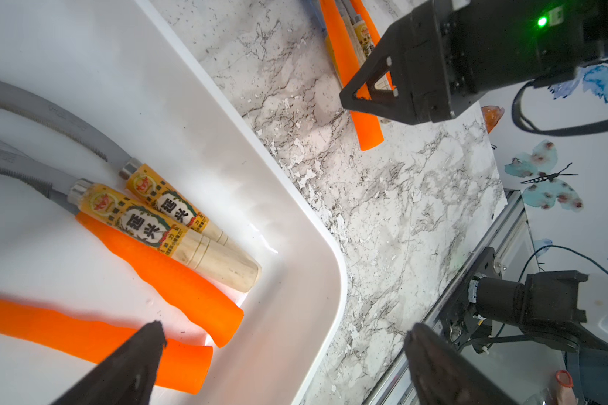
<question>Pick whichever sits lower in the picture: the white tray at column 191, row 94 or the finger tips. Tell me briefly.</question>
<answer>In the picture, the finger tips appear lower than the white tray at column 191, row 94.</answer>
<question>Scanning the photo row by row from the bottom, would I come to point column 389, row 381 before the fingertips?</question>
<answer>Yes.</answer>
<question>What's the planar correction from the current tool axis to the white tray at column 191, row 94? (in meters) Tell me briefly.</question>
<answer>0.061m left and 0.067m up, roughly.</answer>
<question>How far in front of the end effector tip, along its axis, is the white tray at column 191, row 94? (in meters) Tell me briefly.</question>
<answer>Still 0.118m.</answer>
